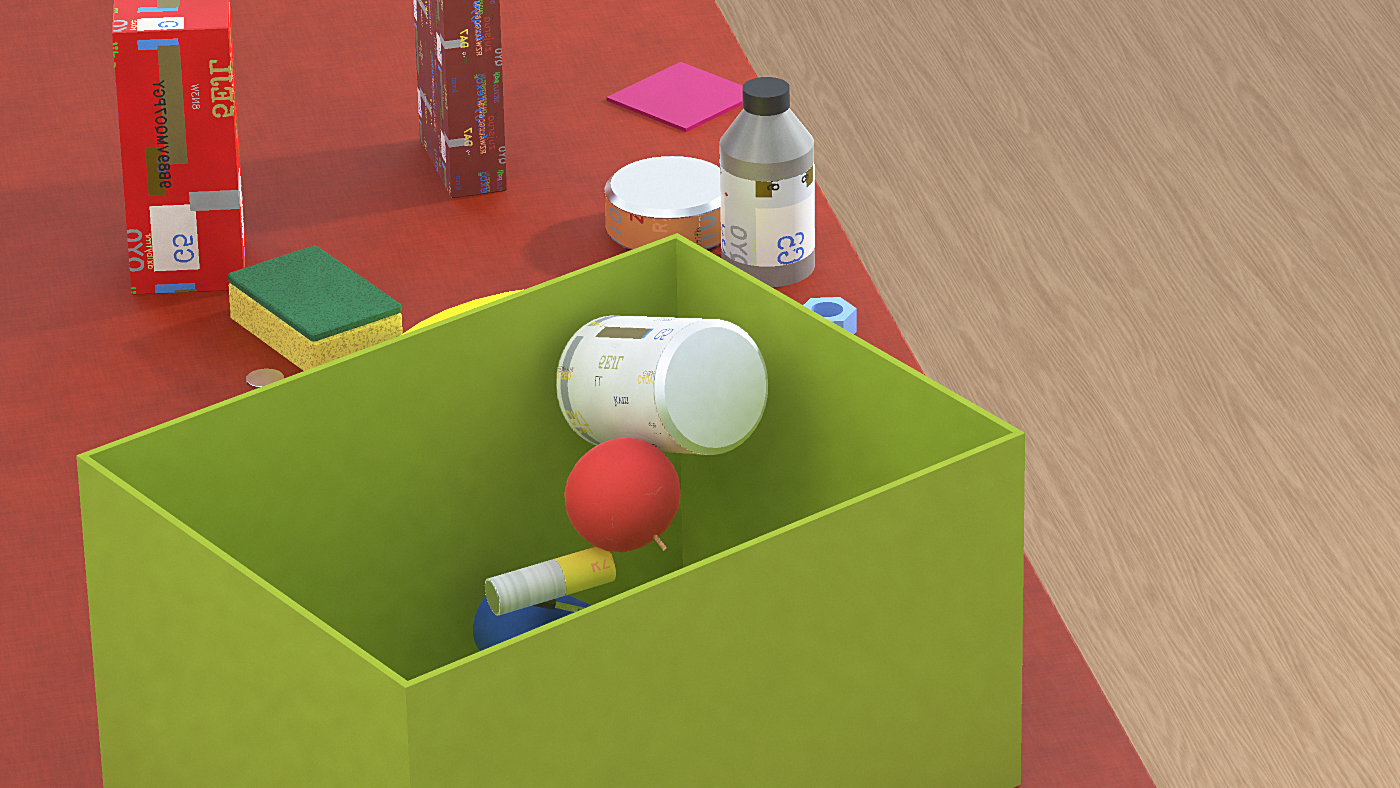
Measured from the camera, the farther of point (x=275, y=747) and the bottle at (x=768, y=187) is the bottle at (x=768, y=187).
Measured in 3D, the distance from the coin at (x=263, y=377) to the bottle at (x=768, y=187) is 0.34 meters.
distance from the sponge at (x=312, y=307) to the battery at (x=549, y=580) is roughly 0.49 meters
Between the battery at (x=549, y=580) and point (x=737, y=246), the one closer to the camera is the battery at (x=549, y=580).
